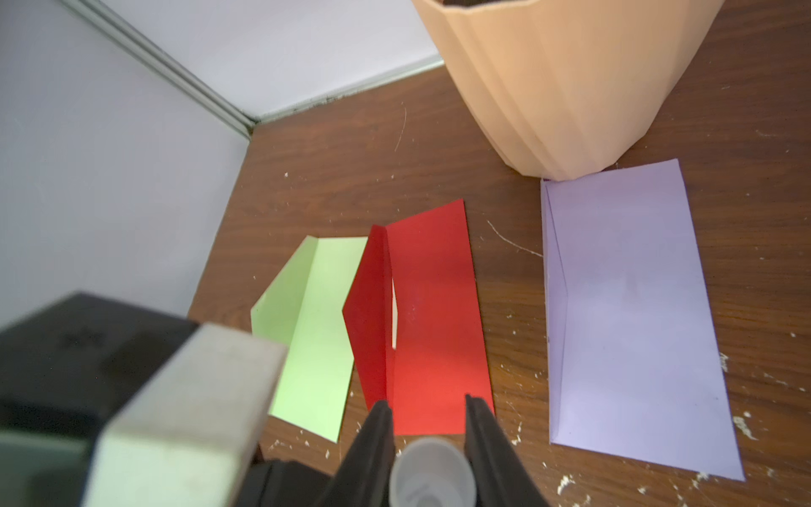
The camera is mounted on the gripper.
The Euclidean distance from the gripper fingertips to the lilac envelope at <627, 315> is 23.1 centimetres.
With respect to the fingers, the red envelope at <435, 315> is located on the right.
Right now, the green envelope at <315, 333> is 33.3 centimetres from the gripper tips.
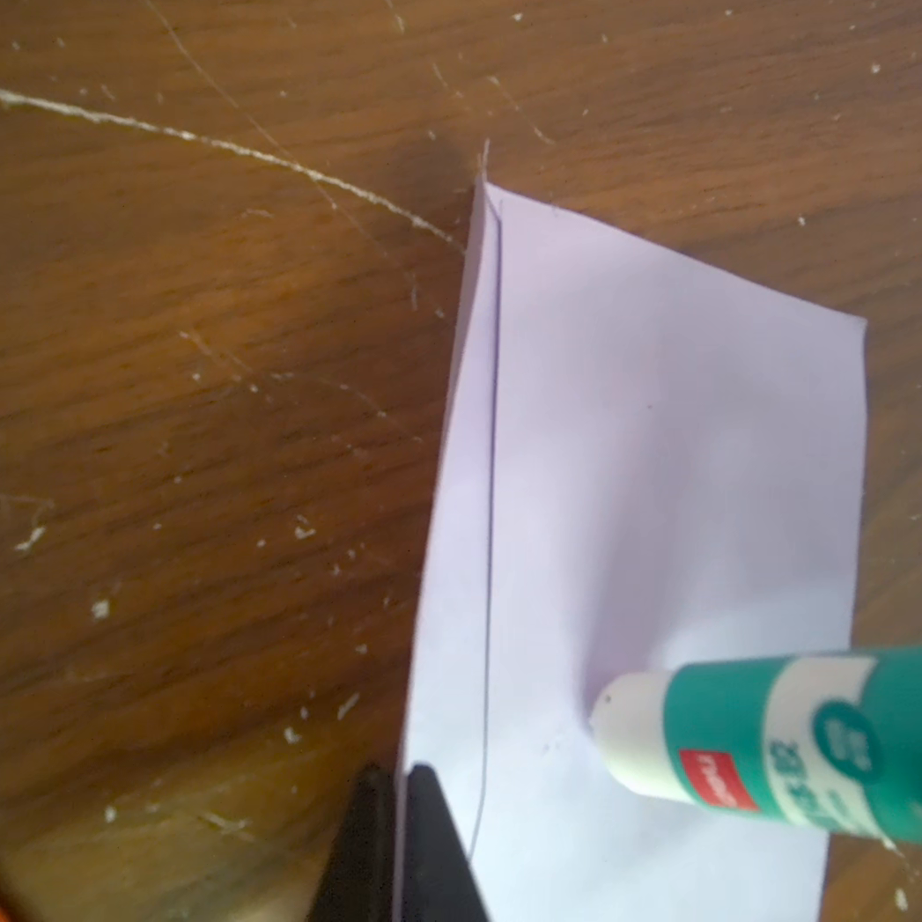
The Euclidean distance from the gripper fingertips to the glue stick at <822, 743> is 6.1 centimetres.
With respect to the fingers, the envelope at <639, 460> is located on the right.
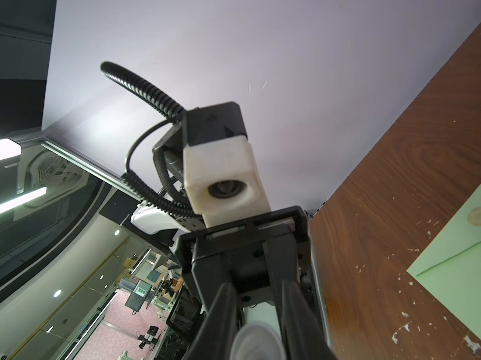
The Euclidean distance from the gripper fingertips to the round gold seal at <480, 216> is 37.9 centimetres.
